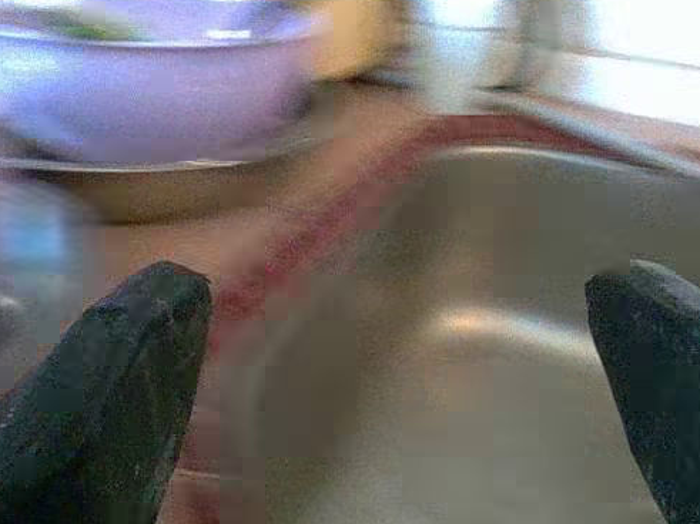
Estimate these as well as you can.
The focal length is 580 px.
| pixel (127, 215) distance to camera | 0.214 m |
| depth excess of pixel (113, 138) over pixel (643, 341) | 0.128 m |
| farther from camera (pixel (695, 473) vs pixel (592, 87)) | pixel (592, 87) |
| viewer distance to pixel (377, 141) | 0.321 m |
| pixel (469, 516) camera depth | 0.304 m |
